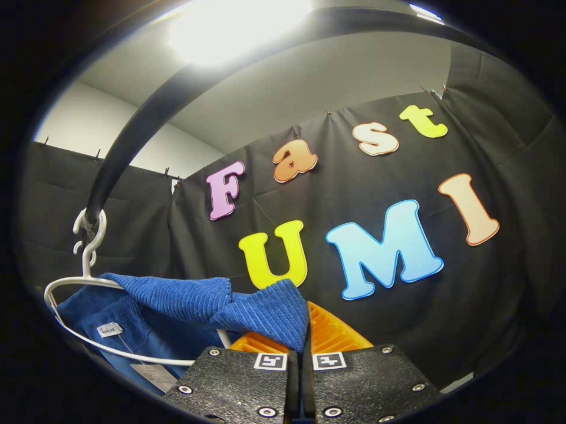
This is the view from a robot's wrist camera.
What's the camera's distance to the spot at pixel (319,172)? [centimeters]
87.0 cm
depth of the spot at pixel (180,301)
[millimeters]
117 mm
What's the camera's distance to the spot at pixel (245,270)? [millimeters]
850 mm
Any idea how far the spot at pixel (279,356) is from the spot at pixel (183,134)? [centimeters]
279.8 cm
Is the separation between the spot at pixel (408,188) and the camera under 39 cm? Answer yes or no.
no
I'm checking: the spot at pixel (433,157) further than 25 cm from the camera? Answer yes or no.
yes
